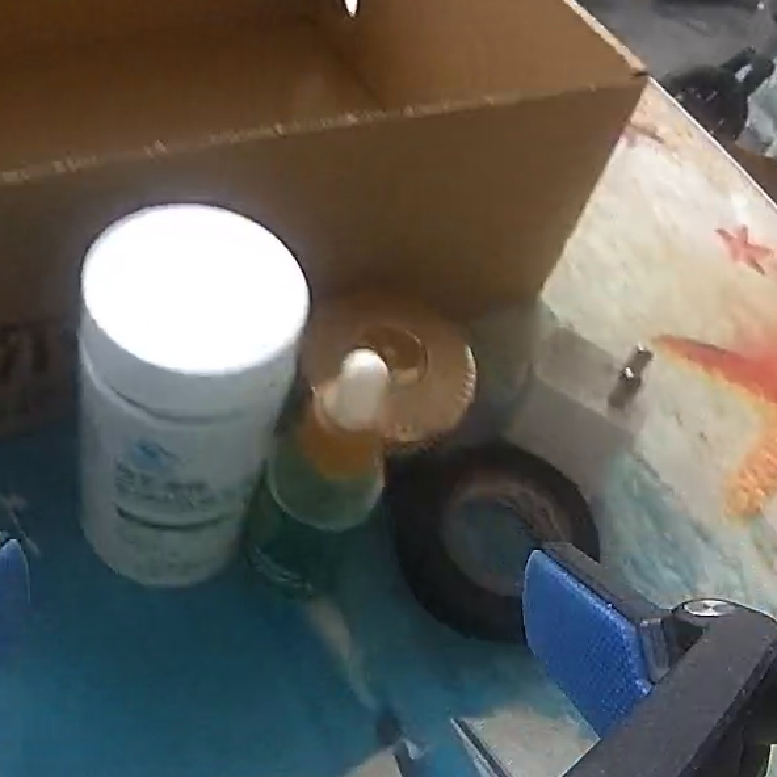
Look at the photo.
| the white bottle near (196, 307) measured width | 4.6 centimetres. |
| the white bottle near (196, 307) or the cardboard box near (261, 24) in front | The white bottle. |
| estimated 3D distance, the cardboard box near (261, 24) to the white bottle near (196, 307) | 29.5 centimetres. |
